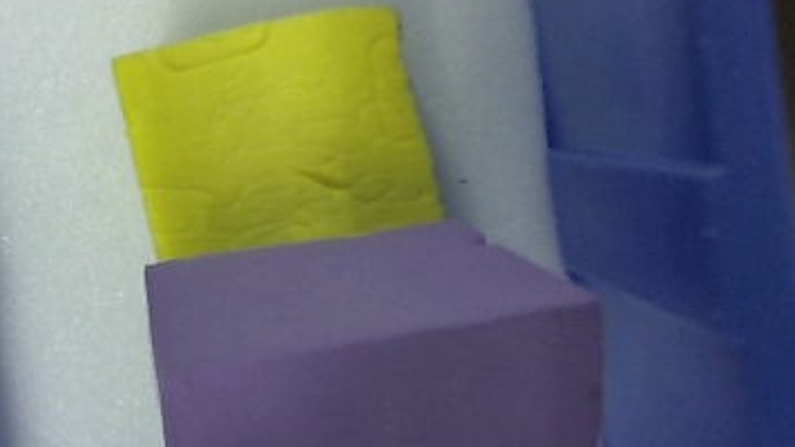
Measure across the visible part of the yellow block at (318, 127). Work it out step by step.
Actual size: about 6.0 cm
Endpoints: (135, 165), (417, 107)
Size in the image = sqrt((417 - 135)^2 + (165 - 107)^2) = 288 px
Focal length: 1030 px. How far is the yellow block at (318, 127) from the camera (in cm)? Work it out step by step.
Depth = focal length * actual size / size in the image = 1030 * 6.0 / 288 = 21.5 cm
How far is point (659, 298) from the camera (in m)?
0.20
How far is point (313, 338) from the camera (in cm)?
13.5
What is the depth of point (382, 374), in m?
0.13
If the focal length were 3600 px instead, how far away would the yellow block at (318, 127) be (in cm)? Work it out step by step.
Depth = focal length * actual size / size in the image = 3600 * 6.0 / 288 = 75.0 cm
